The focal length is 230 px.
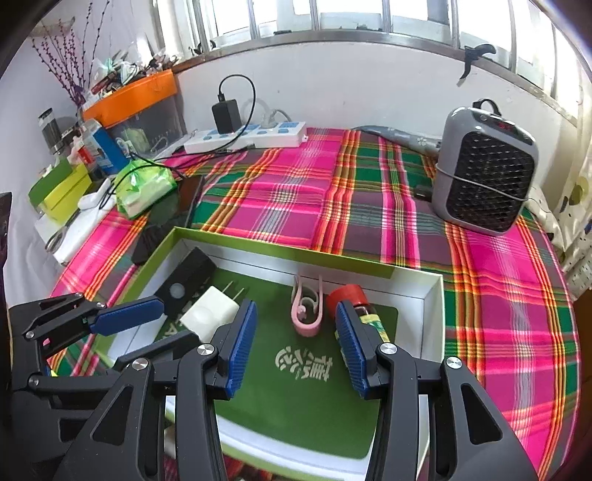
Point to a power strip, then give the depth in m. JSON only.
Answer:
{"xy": [247, 135], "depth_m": 0.372}

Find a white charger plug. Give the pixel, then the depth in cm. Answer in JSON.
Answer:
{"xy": [207, 314], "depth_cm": 15.2}

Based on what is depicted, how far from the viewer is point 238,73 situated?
39.0 cm

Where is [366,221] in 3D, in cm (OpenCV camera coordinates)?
(7.4, -2.7, 22.8)

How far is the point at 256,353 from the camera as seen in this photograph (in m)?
0.15

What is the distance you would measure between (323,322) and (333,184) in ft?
0.58

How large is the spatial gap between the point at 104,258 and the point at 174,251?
15.3cm

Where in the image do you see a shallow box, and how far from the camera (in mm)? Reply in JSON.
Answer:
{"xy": [281, 252], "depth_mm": 174}

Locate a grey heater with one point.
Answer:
[485, 166]

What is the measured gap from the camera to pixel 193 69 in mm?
396

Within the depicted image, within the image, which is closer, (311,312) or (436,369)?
(436,369)

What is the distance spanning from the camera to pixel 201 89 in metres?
0.44

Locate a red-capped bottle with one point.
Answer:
(355,300)

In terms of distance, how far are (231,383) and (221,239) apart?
13.9cm

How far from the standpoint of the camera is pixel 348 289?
0.14 meters

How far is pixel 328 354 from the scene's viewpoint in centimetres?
14.3

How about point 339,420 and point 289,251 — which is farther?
point 289,251

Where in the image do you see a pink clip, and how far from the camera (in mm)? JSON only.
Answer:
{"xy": [307, 310], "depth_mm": 151}

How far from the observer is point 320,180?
0.29 metres

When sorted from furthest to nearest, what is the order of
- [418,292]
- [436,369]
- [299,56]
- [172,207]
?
[299,56] > [172,207] > [418,292] > [436,369]

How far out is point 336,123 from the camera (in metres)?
0.42

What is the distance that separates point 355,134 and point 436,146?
6.20 inches

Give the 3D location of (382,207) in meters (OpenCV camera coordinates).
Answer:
(0.096, -0.045, 0.233)
